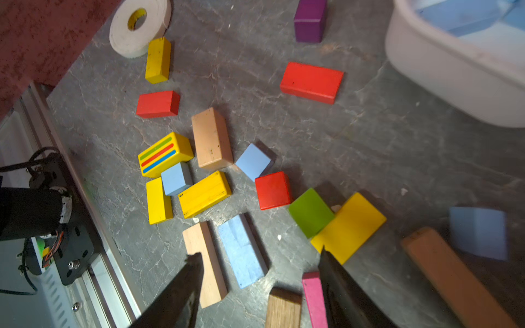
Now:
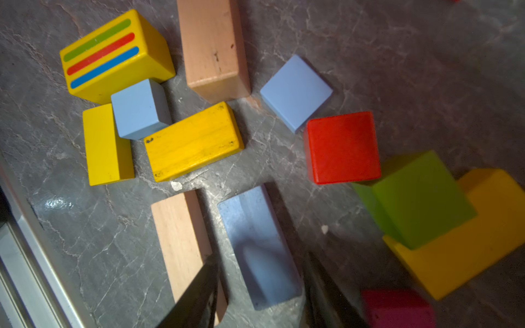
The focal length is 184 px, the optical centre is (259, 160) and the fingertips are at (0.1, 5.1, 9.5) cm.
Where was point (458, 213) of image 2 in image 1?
[326, 217]
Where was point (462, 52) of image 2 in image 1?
[339, 129]
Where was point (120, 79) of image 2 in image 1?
[166, 165]
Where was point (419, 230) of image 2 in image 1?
[310, 228]
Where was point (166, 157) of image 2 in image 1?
[189, 203]
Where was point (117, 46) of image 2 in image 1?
[165, 150]
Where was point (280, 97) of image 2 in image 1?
[245, 166]
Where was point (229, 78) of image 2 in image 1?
[218, 161]
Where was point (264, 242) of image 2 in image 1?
[242, 247]
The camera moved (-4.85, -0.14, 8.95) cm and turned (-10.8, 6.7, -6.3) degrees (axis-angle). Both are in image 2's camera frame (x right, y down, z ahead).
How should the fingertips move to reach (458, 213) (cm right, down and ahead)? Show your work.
In image 1: (326, 217)
Lens distortion: small
With the camera's turn undone = (326, 217) rotated by (10.8, -6.7, 6.3) degrees = (296, 185)
Parallax in x = 296 − 458 = -162 px
Pixels from centre = 296 − 259 = 37 px
Depth = (focal length × move right − pixels from centre × move ahead) / parallax = (184 × (-4.85) − 37 × 8.95) / (-162) = (-892.4 − 331.15) / (-162) = -1223.55 / (-162) = 7.6 cm
Right of the camera ≈ 8.3 cm
Down from the camera ≈ 2.0 cm
Offset = (right, down, depth) − fingertips = (8.3, 2.0, 7.6) − (0.1, 5.1, 9.5) = (8.2, -3.1, -1.9) cm
Would closing now pinch that exact spot? no
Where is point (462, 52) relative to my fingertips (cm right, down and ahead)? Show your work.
In image 1: (339, 129)
Lens distortion: small
With the camera's turn undone = (339, 129) rotated by (10.8, -6.7, 6.3) degrees = (322, 102)
Parallax in x = 322 − 462 = -140 px
Pixels from centre = 322 − 259 = 63 px
Depth = (focal length × move right − pixels from centre × move ahead) / parallax = (184 × (-4.85) − 63 × 8.95) / (-140) = (-892.4 − 563.85) / (-140) = -1456.25 / (-140) = 10.4 cm
Right of the camera ≈ 11.5 cm
Down from the camera ≈ -5.7 cm
Offset = (right, down, depth) − fingertips = (11.5, -5.7, 10.4) − (0.1, 5.1, 9.5) = (11.4, -10.8, 0.9) cm
Would closing now pinch that exact spot? no
